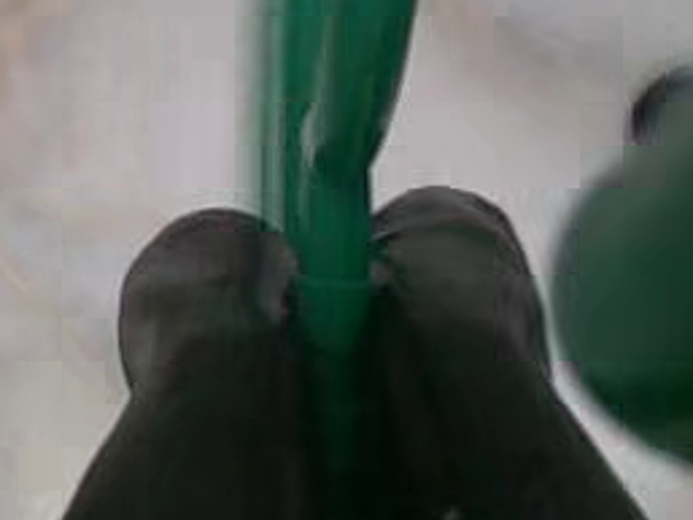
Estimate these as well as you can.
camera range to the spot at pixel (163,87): 68.1 cm.
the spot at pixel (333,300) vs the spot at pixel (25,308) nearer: The spot at pixel (333,300).
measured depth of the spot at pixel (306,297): 8.3 cm.
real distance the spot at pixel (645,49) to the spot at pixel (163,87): 29.4 cm.
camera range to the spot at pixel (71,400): 74.2 cm.
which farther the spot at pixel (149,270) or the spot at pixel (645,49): The spot at pixel (645,49).
